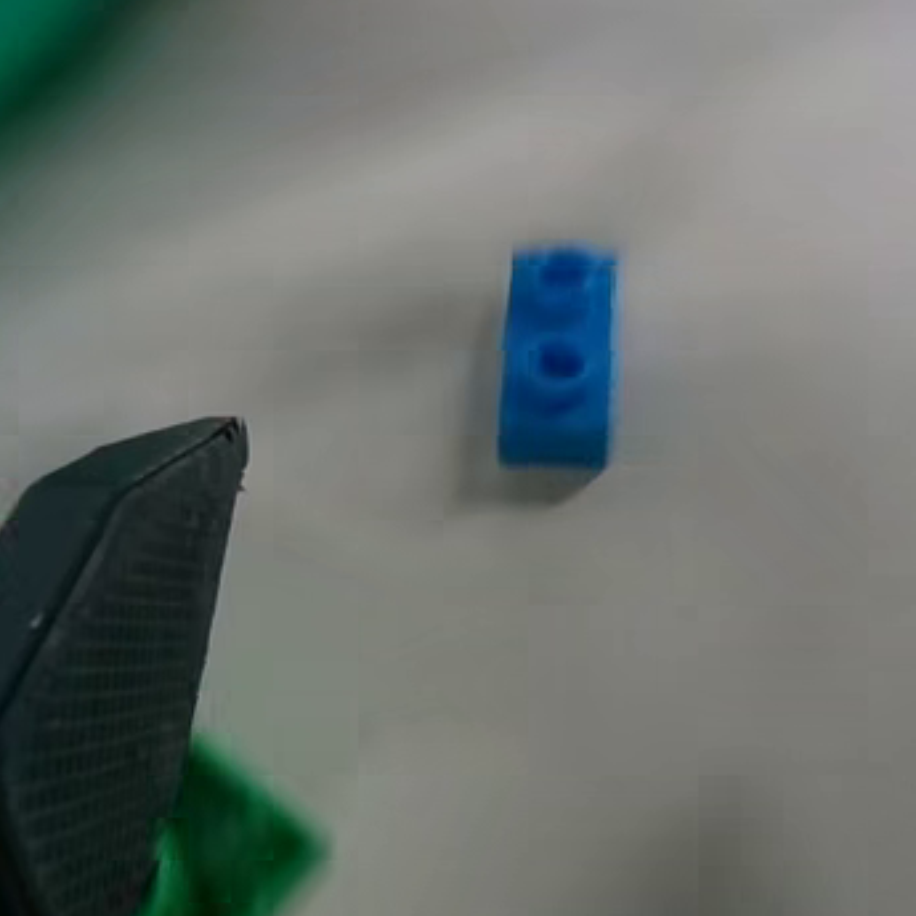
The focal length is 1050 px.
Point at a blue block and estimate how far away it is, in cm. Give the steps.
Pixel: (561, 319)
Edge pixels: (502, 354), (613, 358)
Apparent span = sqrt((613 - 502)^2 + (358 - 354)^2) = 111 px
Physical span: about 1.7 cm
Distance = focal length * physical span / apparent span = 1050 * 1.7 / 111 = 16.1 cm
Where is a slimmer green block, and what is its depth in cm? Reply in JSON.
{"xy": [237, 856], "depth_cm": 10.6}
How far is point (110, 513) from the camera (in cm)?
7.2
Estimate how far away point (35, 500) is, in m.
0.07
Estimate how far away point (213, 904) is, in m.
0.10
